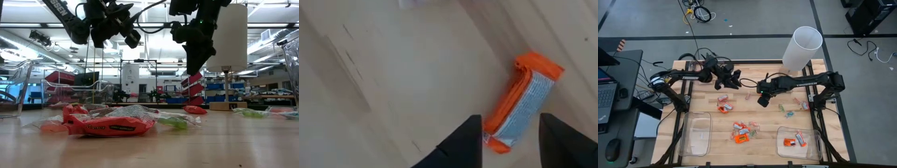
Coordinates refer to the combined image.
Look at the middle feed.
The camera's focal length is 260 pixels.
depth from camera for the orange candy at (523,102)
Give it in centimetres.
20.3
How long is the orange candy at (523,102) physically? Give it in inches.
3.3
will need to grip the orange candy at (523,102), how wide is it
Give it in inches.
1.2
